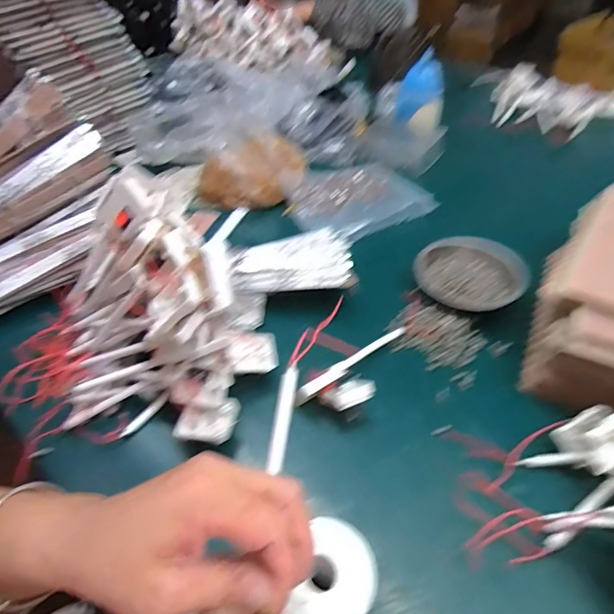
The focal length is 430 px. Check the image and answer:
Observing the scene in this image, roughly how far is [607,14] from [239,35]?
2118 mm

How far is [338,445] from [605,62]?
212.8 cm

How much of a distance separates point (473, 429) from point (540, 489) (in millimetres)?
73

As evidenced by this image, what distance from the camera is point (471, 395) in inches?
17.61

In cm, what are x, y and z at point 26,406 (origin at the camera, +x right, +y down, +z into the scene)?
(-28.2, 10.0, 42.8)

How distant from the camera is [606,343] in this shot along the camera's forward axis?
376mm

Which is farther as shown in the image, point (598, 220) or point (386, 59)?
point (386, 59)

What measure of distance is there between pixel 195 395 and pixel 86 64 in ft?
2.137

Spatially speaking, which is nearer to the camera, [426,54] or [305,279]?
[305,279]

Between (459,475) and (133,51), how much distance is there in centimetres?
85.7

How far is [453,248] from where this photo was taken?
569mm

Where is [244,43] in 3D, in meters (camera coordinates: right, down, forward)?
(-0.148, -0.619, 1.000)

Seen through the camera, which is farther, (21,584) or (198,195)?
(198,195)

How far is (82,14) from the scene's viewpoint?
69.0 centimetres

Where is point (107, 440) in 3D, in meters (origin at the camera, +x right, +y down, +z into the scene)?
(-0.187, 0.125, 0.399)

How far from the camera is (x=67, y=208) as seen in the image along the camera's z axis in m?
0.588

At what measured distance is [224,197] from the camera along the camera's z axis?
67.9 cm

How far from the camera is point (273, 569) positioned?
0.690ft

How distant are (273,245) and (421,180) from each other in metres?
0.363

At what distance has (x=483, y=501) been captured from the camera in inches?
14.60

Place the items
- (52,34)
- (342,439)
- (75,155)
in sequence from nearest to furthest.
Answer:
1. (342,439)
2. (75,155)
3. (52,34)

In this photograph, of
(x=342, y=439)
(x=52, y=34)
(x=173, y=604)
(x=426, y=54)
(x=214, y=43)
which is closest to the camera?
(x=173, y=604)

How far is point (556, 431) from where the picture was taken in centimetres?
39.9
